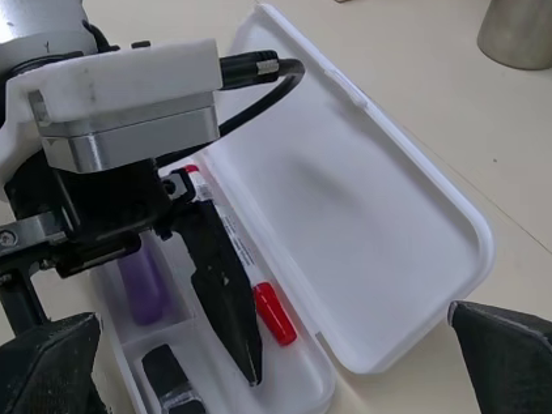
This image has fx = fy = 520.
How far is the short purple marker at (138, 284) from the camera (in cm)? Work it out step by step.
Physical size ≈ 1.9 cm
Edge pixels: (125, 290), (161, 276)
Size in pixels = √((161 - 125)² + (290 - 276)²) = 39 px
Distance = focal length × physical size / size in pixels = 520 × 1.9 / 39 = 25.3 cm
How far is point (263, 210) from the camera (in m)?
0.29
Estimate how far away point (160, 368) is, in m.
0.24
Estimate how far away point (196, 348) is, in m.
0.25
